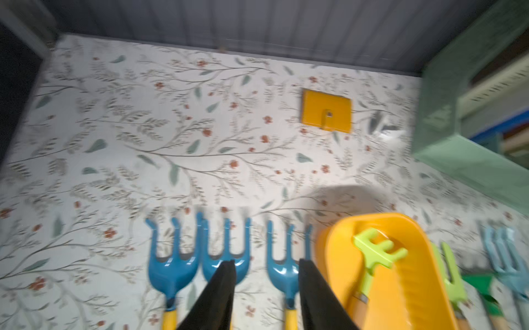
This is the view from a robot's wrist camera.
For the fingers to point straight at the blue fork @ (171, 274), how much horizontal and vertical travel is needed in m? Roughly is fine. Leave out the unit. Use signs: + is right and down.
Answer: [-0.13, +0.16]
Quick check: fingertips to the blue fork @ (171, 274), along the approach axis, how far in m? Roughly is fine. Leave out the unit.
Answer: 0.11
